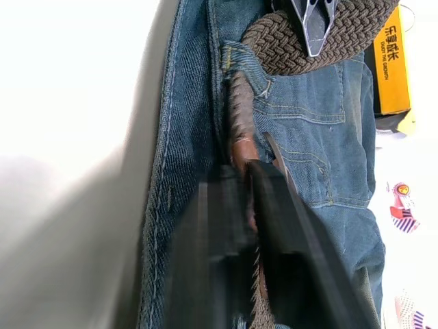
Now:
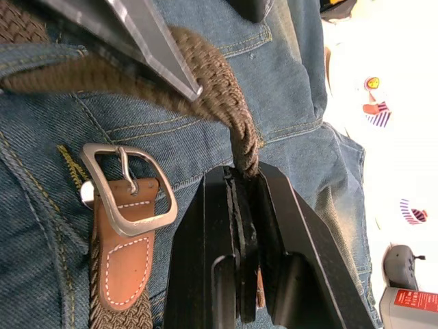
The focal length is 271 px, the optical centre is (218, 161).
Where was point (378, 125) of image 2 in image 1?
[402, 230]
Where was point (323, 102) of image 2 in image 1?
[372, 187]
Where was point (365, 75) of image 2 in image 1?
[397, 180]
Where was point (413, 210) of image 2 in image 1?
[427, 327]
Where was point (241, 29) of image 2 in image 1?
[328, 106]
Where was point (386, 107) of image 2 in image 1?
[410, 215]
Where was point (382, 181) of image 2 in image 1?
[400, 285]
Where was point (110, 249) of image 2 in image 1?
hidden
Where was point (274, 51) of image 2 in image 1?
[344, 131]
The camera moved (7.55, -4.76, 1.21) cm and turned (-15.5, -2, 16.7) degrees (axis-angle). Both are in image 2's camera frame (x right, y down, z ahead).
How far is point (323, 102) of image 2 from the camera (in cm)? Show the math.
In image 1: (372, 187)
Lens distortion: small
Corrected for the turn = (372, 187) rotated by (15.5, 2, -16.7) degrees = (380, 64)
Shift in x = 380 − 323 = 57 px
Pixels from centre = 380 − 218 = 162 px
Depth = (focal length × move right − pixels from centre × move ahead) / shift = (271 × 7.55 − 162 × 1.21) / 57 = (2046.05 − 196.02) / 57 = 1850.03 / 57 = 32.5 cm
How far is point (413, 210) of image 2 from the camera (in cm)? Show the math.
In image 1: (427, 327)
Lens distortion: small
Corrected for the turn = (427, 327) rotated by (15.5, 2, -16.7) degrees = (450, 182)
Shift in x = 450 − 413 = 37 px
Pixels from centre = 450 − 218 = 232 px
Depth = (focal length × move right − pixels from centre × move ahead) / shift = (271 × 7.55 − 232 × 1.21) / 37 = (2046.05 − 280.72) / 37 = 1765.33 / 37 = 47.7 cm
